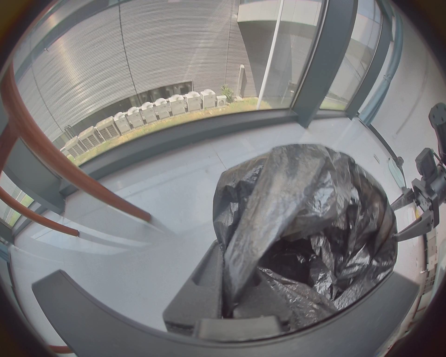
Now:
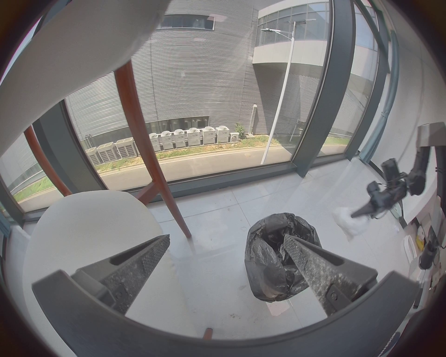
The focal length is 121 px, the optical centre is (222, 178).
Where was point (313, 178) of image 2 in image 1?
[317, 130]
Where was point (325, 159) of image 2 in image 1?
[327, 112]
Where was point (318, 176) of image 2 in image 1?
[323, 129]
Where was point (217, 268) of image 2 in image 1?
[193, 266]
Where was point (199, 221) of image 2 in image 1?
[162, 192]
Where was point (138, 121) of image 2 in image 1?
moved
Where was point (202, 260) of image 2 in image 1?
[168, 254]
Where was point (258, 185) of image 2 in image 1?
[250, 135]
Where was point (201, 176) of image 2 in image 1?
[164, 128]
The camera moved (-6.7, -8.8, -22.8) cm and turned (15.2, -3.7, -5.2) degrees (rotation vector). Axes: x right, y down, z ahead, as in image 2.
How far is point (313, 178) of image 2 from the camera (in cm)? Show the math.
Same point in image 1: (317, 130)
Lens distortion: too large to triangulate
Estimated depth ≈ 95.2 cm
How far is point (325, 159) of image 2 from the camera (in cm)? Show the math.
Same point in image 1: (327, 112)
Lens distortion: too large to triangulate
Estimated depth ≈ 117.1 cm
